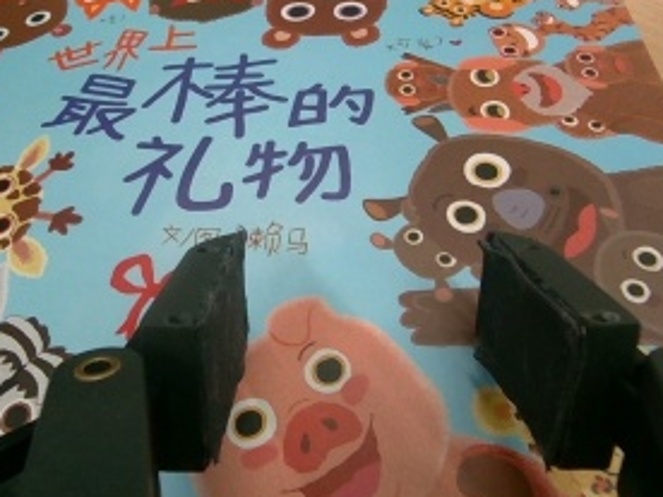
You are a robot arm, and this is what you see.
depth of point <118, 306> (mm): 119
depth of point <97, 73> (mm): 169
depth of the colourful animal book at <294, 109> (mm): 152
